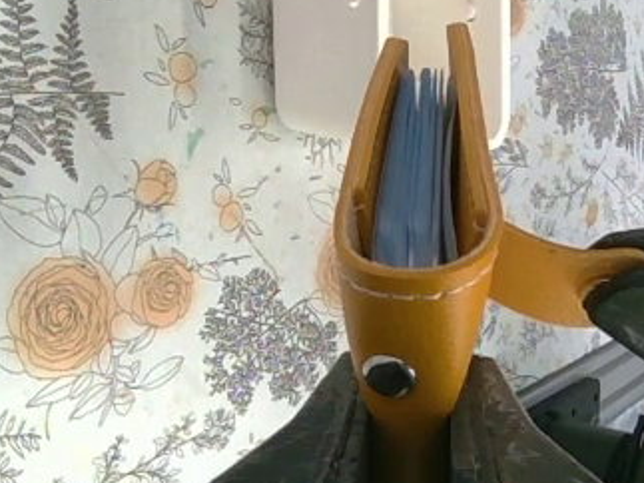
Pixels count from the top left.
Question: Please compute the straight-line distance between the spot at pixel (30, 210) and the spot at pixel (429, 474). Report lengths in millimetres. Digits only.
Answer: 203

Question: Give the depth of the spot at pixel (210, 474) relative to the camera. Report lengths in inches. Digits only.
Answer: 13.8

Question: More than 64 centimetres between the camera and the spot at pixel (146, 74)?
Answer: no

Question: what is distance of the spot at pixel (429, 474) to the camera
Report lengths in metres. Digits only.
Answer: 0.115

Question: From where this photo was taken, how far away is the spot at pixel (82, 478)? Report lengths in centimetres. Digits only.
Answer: 30.5

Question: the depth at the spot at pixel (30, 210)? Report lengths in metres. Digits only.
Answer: 0.283

